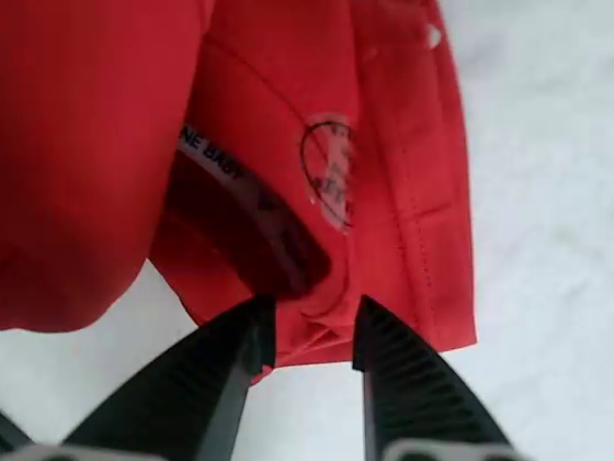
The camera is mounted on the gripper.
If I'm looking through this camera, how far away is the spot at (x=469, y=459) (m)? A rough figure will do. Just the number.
0.08

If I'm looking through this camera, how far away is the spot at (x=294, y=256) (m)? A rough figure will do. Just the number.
0.14

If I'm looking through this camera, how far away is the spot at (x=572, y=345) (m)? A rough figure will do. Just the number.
0.17

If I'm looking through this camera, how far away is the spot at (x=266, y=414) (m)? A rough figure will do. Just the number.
0.19

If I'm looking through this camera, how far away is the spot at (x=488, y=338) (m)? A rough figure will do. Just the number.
0.17

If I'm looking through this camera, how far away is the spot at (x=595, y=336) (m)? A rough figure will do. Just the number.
0.17

